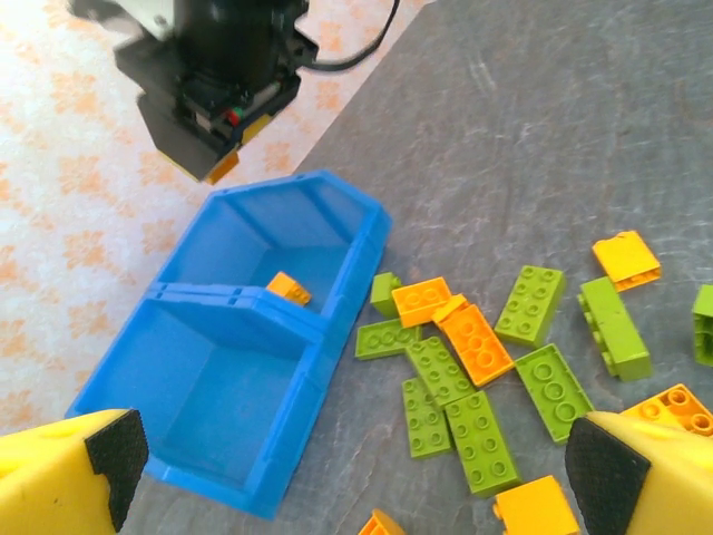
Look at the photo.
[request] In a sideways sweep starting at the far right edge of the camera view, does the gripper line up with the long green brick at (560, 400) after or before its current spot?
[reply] Before.
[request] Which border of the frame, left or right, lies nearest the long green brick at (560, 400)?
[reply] Right.
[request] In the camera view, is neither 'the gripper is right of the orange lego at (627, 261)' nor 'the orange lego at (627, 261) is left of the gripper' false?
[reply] No.
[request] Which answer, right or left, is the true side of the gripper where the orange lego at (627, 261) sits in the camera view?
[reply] Right.
